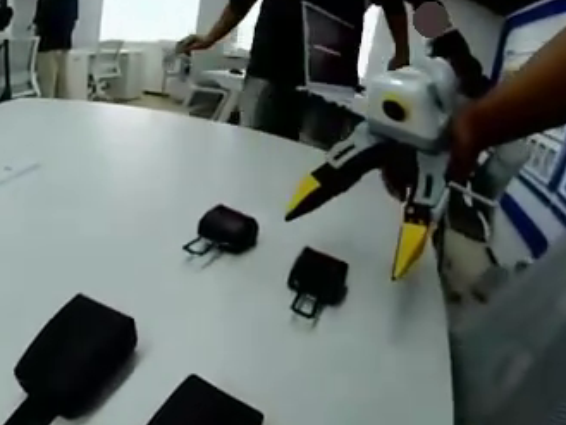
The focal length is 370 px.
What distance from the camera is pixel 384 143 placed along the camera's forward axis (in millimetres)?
347

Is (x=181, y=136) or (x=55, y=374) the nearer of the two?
(x=55, y=374)

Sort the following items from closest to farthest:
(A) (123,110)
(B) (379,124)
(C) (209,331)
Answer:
1. (C) (209,331)
2. (B) (379,124)
3. (A) (123,110)

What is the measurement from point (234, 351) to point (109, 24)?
5.36m

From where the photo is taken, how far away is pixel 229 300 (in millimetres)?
282

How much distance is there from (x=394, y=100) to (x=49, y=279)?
32.7cm

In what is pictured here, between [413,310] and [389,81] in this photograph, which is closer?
[389,81]

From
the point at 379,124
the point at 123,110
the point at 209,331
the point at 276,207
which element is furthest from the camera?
the point at 123,110

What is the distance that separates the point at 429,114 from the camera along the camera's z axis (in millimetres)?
293

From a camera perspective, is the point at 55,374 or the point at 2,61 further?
the point at 2,61

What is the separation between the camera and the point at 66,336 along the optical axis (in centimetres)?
17.3

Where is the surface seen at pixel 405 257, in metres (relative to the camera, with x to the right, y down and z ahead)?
(0.103, 0.033, 0.292)

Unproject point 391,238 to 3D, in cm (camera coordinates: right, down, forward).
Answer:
(14.3, 2.9, 46.4)

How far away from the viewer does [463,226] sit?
1691 millimetres

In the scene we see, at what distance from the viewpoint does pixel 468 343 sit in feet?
1.00

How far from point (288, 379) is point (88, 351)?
0.428ft

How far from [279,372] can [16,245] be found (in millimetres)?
266

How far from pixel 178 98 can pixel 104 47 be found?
1.25 metres

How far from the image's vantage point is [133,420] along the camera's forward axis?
0.17 metres

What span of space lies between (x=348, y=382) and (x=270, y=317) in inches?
3.13

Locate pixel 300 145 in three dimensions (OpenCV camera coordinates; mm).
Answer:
(39, -142, 761)

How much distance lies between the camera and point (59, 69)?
2815mm

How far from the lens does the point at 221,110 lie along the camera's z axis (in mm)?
2244
